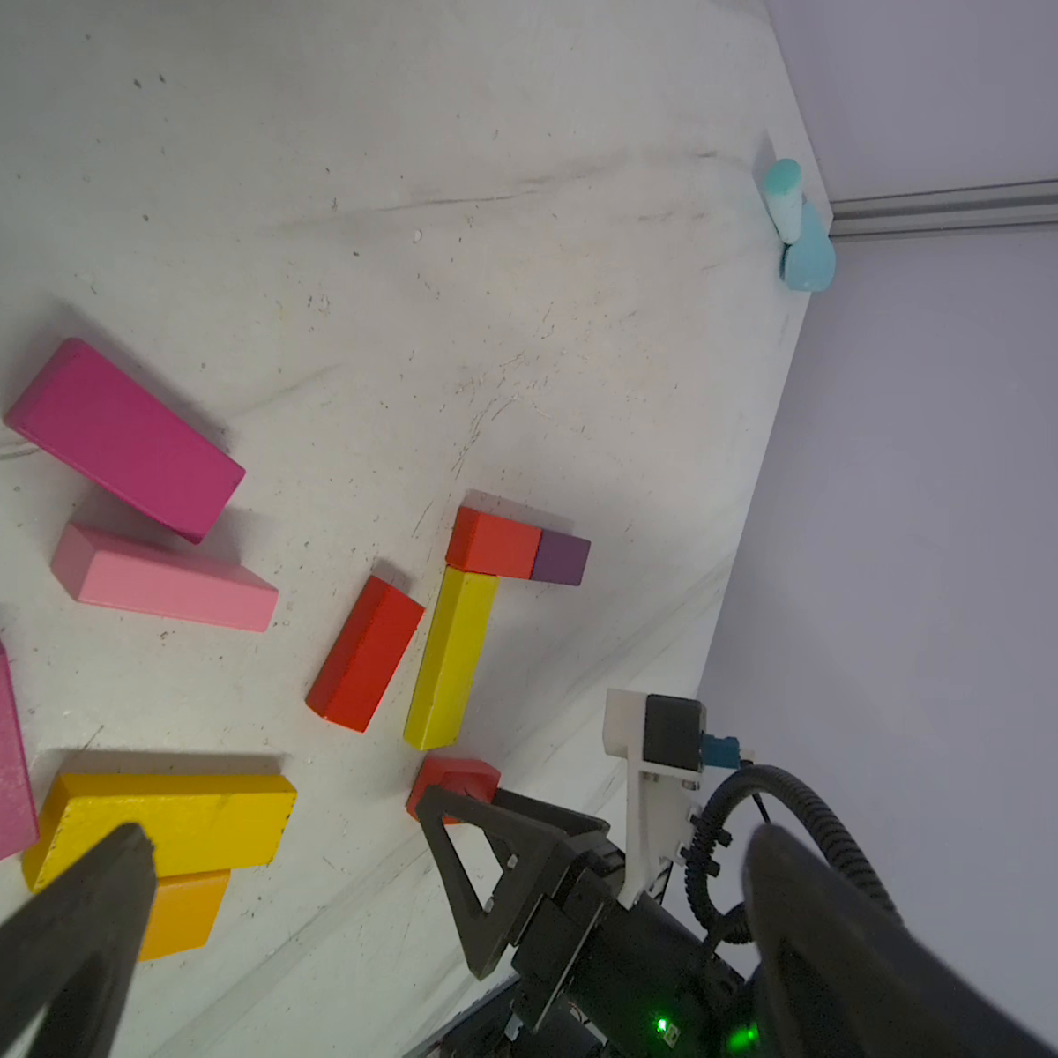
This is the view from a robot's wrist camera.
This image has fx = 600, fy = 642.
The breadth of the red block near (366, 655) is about 3.1 centimetres.
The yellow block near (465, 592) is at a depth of 30.4 centimetres.
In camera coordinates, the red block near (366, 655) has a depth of 26.1 centimetres.
